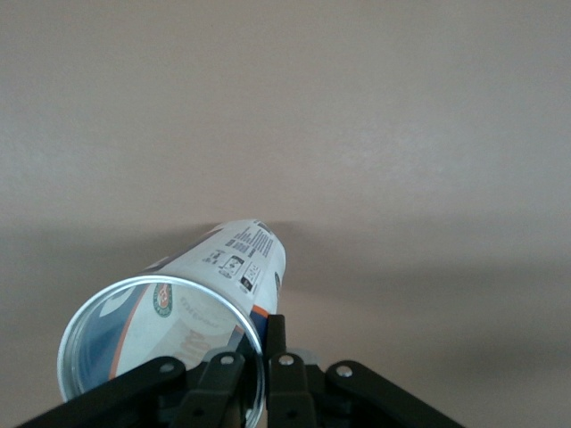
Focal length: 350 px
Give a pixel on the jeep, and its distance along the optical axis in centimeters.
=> I can't see the jeep here.
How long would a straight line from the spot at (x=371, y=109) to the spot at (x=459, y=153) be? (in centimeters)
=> Straight line: 11.6 centimetres.
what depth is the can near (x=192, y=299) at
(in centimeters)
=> Roughly 21.3 centimetres from the viewpoint.
